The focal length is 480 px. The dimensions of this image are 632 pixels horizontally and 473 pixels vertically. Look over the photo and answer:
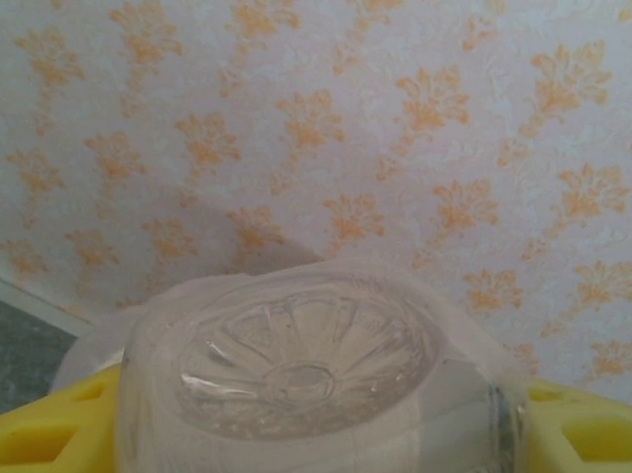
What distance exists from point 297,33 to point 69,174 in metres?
0.267

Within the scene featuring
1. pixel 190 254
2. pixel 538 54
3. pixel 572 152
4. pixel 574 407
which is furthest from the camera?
pixel 190 254

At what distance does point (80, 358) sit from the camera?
218 mm

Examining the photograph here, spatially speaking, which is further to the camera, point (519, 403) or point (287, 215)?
point (287, 215)

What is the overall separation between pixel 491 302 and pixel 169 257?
31.7 centimetres

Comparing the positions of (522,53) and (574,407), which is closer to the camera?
(574,407)

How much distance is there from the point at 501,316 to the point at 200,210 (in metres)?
0.298

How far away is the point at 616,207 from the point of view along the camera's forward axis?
0.365 m

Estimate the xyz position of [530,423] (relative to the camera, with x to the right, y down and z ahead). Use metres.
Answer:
(0.031, 0.027, 0.069)

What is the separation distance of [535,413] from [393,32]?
306 millimetres

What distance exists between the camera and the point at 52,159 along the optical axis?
0.454 meters

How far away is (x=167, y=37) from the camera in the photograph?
0.362 m

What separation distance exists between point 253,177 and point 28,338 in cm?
31.3

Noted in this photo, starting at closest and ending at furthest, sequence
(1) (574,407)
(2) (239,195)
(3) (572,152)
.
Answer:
(1) (574,407), (3) (572,152), (2) (239,195)

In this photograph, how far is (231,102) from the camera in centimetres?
38.3

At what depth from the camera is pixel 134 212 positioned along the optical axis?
1.546 ft

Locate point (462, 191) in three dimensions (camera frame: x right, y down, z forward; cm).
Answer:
(11.8, -3.6, 38.6)

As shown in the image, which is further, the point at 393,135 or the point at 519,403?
the point at 393,135

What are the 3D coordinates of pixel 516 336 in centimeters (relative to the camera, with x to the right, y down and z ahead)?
(19.2, 9.5, 46.1)

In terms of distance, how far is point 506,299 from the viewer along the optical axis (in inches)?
17.24

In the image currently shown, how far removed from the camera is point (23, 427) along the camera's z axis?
7.1cm

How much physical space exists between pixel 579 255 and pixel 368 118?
0.211m

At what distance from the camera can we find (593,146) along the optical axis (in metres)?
0.343
